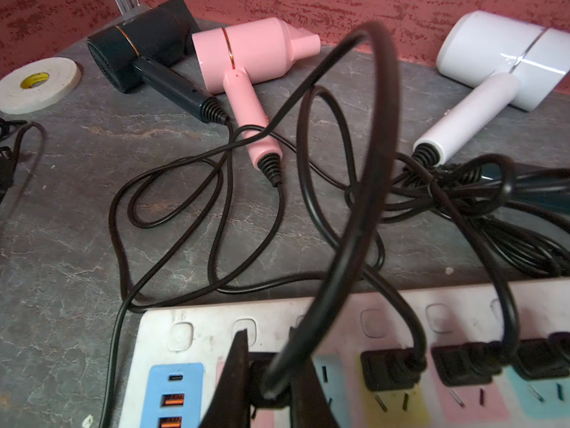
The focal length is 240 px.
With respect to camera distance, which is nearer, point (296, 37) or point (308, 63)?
point (296, 37)

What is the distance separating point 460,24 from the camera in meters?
0.287

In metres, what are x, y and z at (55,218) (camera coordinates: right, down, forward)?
(-0.238, 0.005, 0.233)

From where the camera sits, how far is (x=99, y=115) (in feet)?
1.026

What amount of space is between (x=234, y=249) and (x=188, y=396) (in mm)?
104

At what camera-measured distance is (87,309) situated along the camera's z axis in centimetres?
19.1

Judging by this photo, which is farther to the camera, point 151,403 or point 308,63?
point 308,63

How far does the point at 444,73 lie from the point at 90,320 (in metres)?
0.463

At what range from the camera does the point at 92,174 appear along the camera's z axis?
0.262 meters

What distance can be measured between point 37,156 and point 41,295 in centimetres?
18.3

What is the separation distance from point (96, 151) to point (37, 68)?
0.238 metres

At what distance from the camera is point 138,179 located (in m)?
0.253

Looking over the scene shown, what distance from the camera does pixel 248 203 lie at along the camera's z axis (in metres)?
0.240

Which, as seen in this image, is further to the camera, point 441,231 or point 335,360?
point 441,231

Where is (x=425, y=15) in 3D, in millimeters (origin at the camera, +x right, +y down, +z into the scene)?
(188, -250, 331)

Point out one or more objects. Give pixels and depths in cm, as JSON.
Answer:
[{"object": "tape roll", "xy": [57, 81], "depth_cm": 34.1}]

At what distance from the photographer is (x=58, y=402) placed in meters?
0.161

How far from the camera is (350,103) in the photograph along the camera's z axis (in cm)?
31.2
